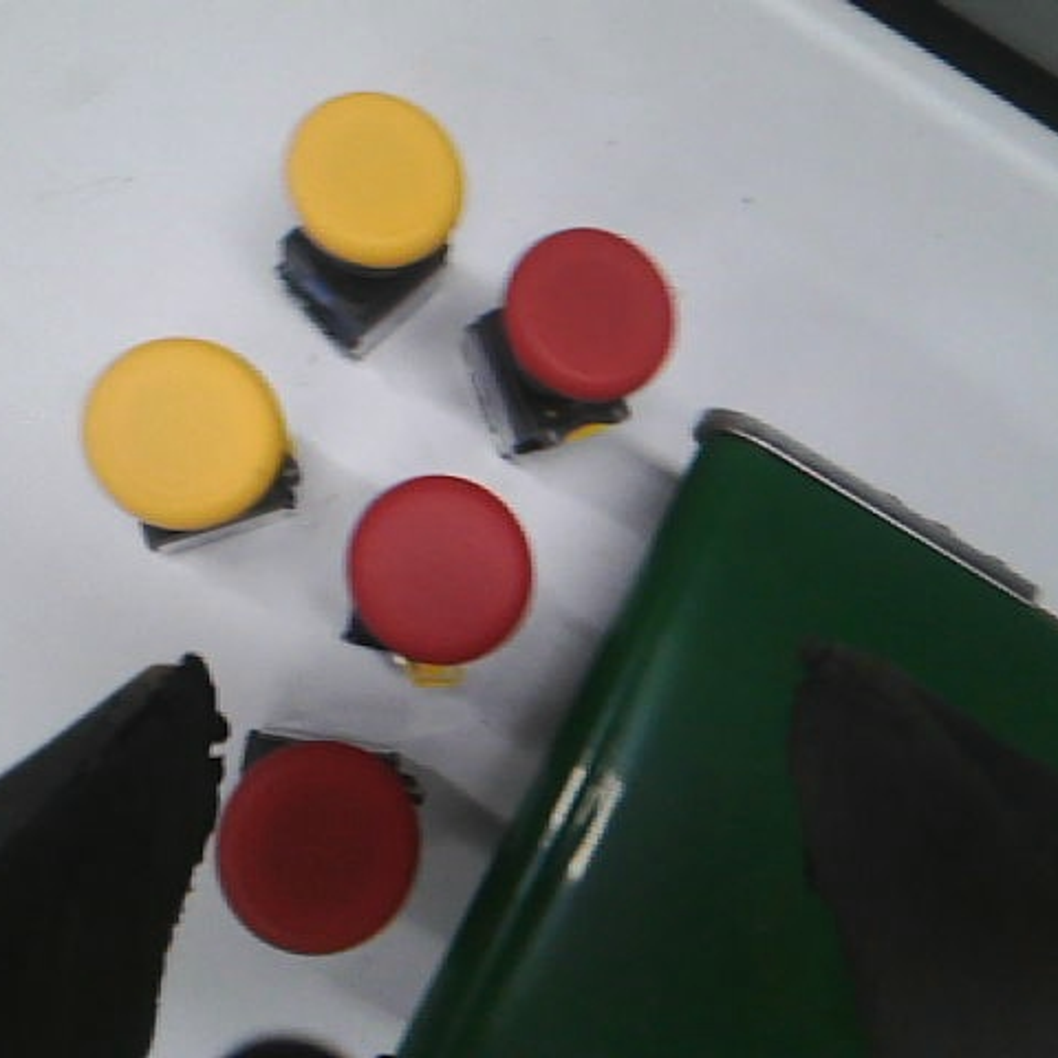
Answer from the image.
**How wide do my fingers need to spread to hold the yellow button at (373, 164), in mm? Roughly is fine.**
36 millimeters.

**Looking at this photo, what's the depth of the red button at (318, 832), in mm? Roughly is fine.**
204 millimeters.

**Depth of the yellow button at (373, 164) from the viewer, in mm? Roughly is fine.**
229 millimeters.

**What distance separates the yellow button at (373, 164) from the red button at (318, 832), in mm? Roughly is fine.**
135 millimeters.

